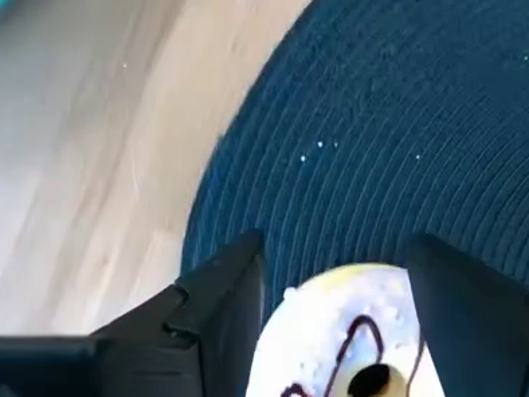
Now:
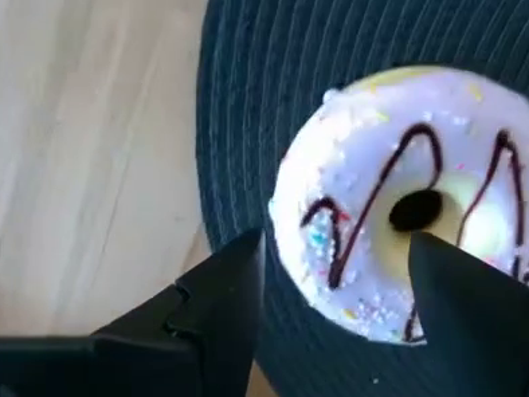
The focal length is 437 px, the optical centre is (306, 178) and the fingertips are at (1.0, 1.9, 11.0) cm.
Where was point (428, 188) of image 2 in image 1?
[376, 363]
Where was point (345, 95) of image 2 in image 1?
[301, 291]
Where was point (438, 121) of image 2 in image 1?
[375, 312]
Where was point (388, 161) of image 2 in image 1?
[341, 347]
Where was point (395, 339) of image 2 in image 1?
out of view
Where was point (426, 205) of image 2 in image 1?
[378, 374]
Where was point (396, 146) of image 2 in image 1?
[346, 336]
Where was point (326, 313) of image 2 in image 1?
out of view
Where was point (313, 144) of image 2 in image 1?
[280, 334]
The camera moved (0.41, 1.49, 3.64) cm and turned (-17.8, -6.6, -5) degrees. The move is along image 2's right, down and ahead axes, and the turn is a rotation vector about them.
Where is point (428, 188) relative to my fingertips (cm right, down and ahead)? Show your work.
Match in image 1: (376, 363)
Lens distortion: small
Without the rotation = (376, 363) rotated by (17.8, 6.6, 5) degrees = (412, 227)
Disparity in y = 227 − 188 = 39 px
Pixels from centre = 227 − 178 = 49 px
Depth = (focal length × move down − pixels from centre × move ahead) ÷ disparity = (437 × 1.49 − 49 × 3.64) ÷ 39 = (651.13 − 178.36) ÷ 39 = 472.77 ÷ 39 = 12.1 cm
Right of the camera = (x − centre x) × depth ÷ focal length = (428 − 306) × 12.1 ÷ 437 = 3.4 cm
Down from the camera = (y − centre y) × depth ÷ focal length = (188 − 178) × 12.1 ÷ 437 = 0.3 cm
From the fingertips = (right, down, depth) − fingertips = (3.4, 0.3, 12.1) − (1.0, 1.9, 11.0) = (2.4, -1.6, 1.1) cm
Would the fingertips close on that exact spot? no
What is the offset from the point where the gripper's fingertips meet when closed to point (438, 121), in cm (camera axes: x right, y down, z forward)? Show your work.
Match in image 1: (375, 312)
Lens distortion: small
Without the rotation = (375, 312) rotated by (17.8, 6.6, 5) degrees = (418, 181)
Disparity in y = 181 − 121 = 60 px
Pixels from centre = 181 − 178 = 3 px
Depth = (focal length × move down − pixels from centre × move ahead) ÷ disparity = (437 × 1.49 − 3 × 3.64) ÷ 60 = (651.13 − 10.92) ÷ 60 = 640.21 ÷ 60 = 10.7 cm
Right of the camera = (x − centre x) × depth ÷ focal length = (438 − 306) × 10.7 ÷ 437 = 3.2 cm
Down from the camera = (y − centre y) × depth ÷ focal length = (121 − 178) × 10.7 ÷ 437 = -1.4 cm
From the fingertips = (right, down, depth) − fingertips = (3.2, -1.4, 10.7) − (1.0, 1.9, 11.0) = (2.2, -3.3, -0.3) cm
Would the fingertips close on that exact spot? no
